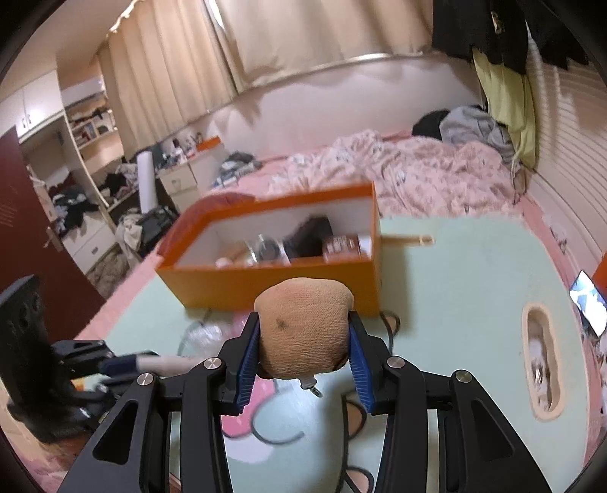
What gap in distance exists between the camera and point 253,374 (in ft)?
0.27

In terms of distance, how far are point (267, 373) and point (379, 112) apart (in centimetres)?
150.9

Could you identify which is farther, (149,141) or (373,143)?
(149,141)

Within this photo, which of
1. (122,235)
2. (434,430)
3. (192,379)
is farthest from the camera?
(122,235)

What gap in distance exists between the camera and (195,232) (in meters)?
0.30

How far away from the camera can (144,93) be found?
4.352ft

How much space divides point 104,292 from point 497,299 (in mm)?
2346

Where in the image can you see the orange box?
[273,281]

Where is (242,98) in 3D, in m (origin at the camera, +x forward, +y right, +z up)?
(1.346, -0.433, 1.142)

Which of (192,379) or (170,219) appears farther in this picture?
(170,219)

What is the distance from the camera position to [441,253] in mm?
221

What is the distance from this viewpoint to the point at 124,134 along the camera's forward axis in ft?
5.24

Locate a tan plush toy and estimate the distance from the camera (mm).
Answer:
(303, 326), 96 mm

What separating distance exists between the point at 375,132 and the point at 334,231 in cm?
113.4

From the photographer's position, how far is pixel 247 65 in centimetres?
114.4

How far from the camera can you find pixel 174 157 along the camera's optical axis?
5.075 feet

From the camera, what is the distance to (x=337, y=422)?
0.13 m

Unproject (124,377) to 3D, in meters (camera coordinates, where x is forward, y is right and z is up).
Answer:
(0.117, -0.131, -0.088)

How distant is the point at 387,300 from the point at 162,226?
6.386ft
